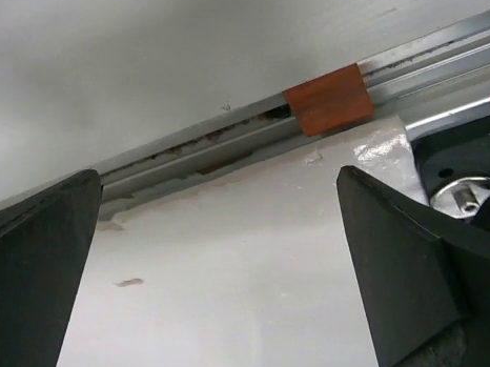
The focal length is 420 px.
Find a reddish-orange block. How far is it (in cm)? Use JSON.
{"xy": [328, 100], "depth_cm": 16.4}
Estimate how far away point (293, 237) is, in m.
0.22
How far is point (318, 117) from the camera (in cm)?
17.0
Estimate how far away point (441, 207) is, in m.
0.21
